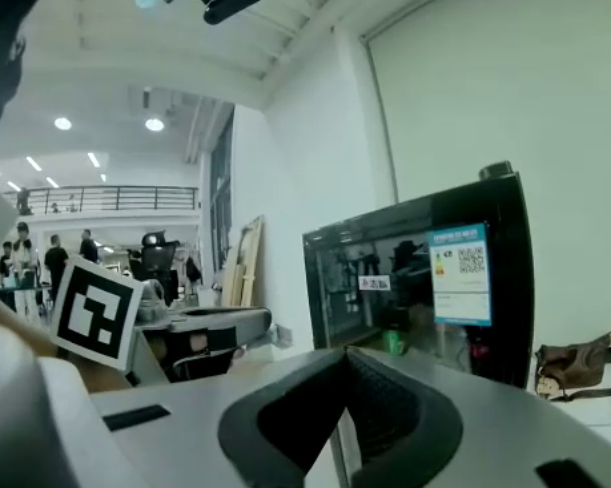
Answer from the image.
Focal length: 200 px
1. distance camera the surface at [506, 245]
14.0 centimeters
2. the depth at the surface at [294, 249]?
155.1 centimeters
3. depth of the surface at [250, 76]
186.3 centimeters
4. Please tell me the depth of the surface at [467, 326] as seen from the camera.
17.3 centimeters
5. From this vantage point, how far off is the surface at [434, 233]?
20.7 centimeters
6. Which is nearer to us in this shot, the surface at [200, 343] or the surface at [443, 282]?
the surface at [200, 343]
